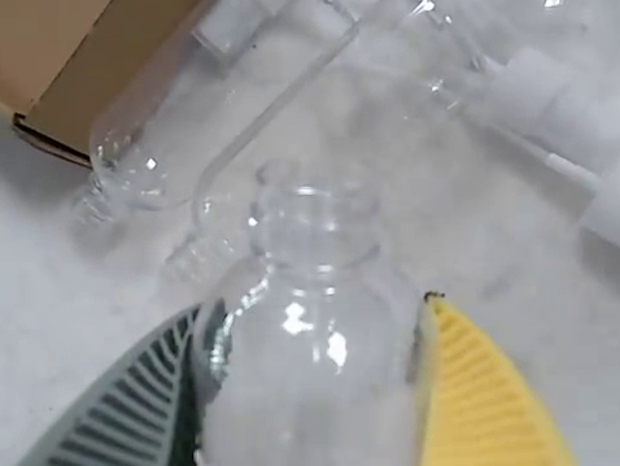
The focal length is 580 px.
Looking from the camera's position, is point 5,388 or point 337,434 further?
point 5,388

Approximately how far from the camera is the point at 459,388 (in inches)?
3.99

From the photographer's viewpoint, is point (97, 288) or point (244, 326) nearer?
point (244, 326)

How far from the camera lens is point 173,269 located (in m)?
0.206

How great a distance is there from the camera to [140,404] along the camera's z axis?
0.313ft

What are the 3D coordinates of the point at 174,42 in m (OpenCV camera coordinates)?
(-0.048, -0.067, 0.204)

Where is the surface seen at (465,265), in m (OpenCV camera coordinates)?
(0.048, 0.010, 0.182)

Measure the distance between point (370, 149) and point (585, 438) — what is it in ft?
0.346

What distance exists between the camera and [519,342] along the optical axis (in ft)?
0.573

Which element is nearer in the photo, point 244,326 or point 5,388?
point 244,326

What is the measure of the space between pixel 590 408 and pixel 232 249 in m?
0.118

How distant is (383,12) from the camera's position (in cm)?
20.4

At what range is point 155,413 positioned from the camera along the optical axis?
94mm

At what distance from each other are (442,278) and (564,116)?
0.061m

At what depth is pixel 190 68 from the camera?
21.5 centimetres

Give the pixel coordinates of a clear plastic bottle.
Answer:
[306,357]

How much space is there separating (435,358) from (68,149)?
0.492ft

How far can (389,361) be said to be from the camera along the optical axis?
10.4 centimetres
